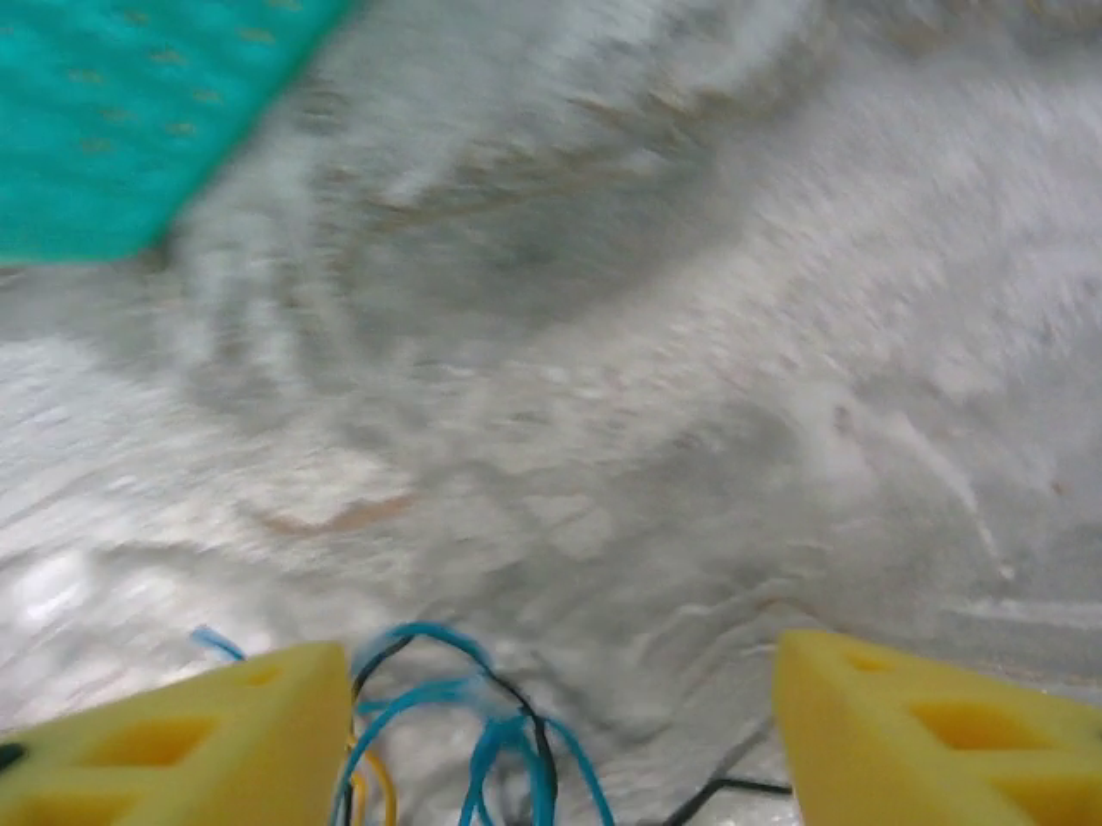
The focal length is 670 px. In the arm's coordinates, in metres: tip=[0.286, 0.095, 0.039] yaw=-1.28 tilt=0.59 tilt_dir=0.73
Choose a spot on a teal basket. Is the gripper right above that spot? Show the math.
Teal basket: pixel (128, 95)
Spot straight below the gripper: (604, 622)
Offset right in the image ~ -0.069 m
Offset up in the image ~ 0.091 m
Image right, in the arm's axes = (cos(yaw), sin(yaw)) = (cos(-1.28), sin(-1.28)) = (0.287, -0.958)
Image up, in the arm's axes = (-sin(yaw), cos(yaw)) = (0.958, 0.287)
Move = offset right * image right + offset up * image up = -0.069 * (0.287, -0.958) + 0.091 * (0.958, 0.287) = (0.067, 0.092) m
Target = tip + move = (0.286, 0.095) + (0.067, 0.092) = (0.353, 0.187) m
Distance to move = sqrt(0.067**2 + 0.092**2) = 0.114 m
Lined up (within 0.02 m)? 0.114 >= 0.02, so no
